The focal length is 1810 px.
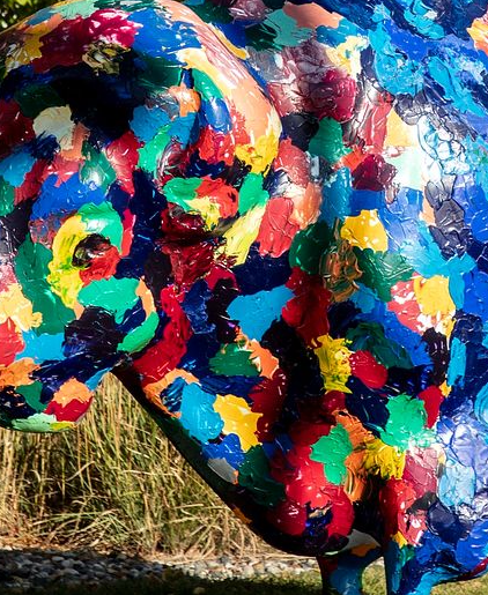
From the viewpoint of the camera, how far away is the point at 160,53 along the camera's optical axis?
4.46 meters

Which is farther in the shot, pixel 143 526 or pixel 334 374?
pixel 143 526

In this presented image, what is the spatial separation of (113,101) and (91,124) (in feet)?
0.28

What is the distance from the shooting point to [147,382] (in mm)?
4825

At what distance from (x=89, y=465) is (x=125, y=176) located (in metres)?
4.84

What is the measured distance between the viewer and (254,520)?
498cm

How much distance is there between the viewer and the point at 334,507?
491 cm

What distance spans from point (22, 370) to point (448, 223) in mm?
1178

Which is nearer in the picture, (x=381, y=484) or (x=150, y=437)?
(x=381, y=484)

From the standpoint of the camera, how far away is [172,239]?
4.63m

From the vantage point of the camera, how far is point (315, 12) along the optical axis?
16.1 feet

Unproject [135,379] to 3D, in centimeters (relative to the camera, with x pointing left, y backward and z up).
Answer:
(28, -483, -21)

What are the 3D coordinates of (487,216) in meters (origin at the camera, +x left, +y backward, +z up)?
(-0.65, -4.84, 0.22)

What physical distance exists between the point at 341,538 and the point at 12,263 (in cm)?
123

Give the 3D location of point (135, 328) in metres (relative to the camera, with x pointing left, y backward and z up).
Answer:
(0.27, -4.67, -0.08)

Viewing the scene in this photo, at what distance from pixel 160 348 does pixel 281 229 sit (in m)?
0.44

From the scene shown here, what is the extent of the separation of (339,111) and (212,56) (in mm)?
415

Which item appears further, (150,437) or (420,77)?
(150,437)

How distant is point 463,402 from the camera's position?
4.89 m

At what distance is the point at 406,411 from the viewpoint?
4.85 m

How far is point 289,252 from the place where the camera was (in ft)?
15.8
